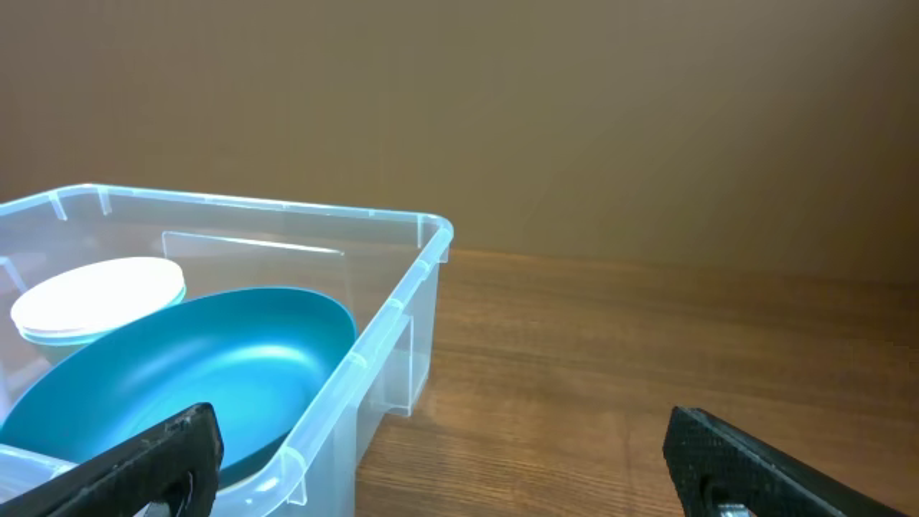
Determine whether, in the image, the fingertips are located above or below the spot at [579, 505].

Above

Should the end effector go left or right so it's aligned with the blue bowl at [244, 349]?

Left

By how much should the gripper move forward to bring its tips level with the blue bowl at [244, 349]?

Approximately 0.238 m

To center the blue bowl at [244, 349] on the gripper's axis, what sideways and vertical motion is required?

Left 0.172 m, then down 0.153 m

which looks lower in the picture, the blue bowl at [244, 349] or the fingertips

The fingertips

